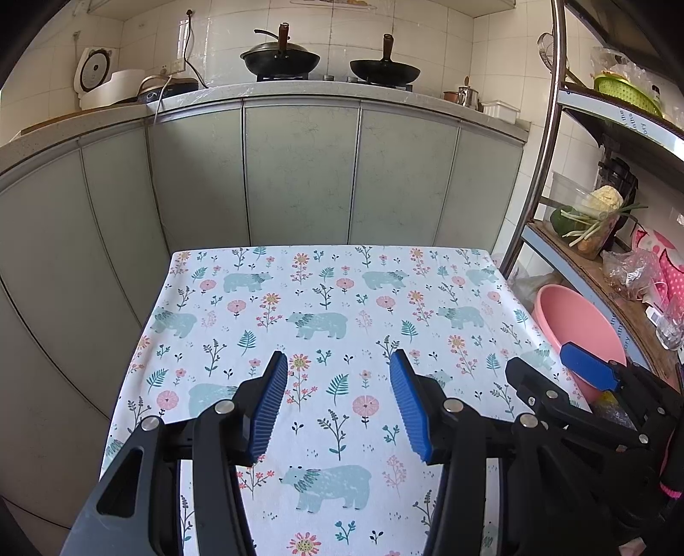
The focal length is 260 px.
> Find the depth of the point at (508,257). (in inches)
25.2 inches
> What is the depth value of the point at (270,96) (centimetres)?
66.6 centimetres
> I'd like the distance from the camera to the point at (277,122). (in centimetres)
73.0 centimetres
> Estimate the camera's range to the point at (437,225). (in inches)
42.5 inches
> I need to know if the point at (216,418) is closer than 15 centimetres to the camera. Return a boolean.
true
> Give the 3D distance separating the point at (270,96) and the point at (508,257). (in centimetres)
88.4 centimetres
